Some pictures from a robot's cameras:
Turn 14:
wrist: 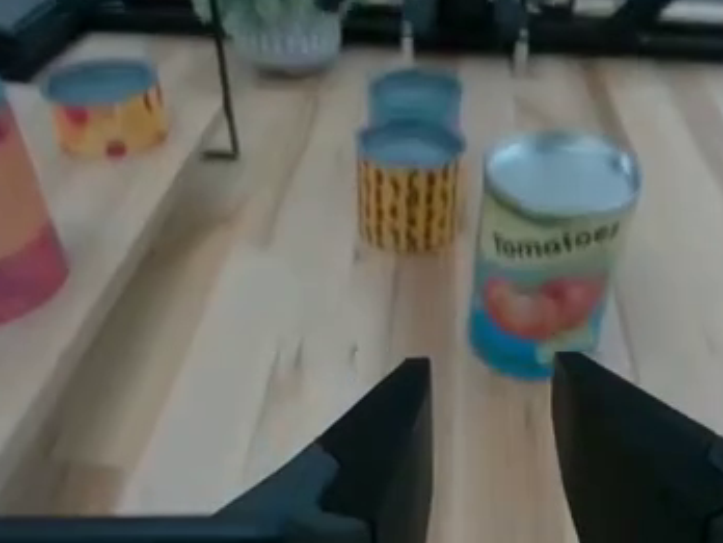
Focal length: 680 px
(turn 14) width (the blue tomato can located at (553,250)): 5.9cm
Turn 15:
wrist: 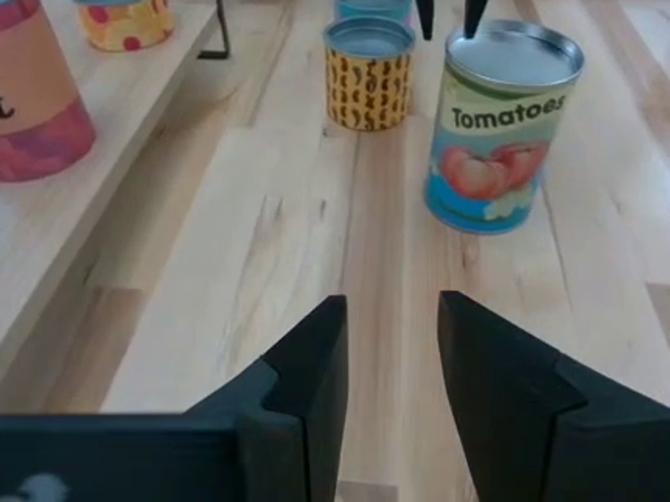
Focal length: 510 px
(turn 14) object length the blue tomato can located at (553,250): 11.5cm
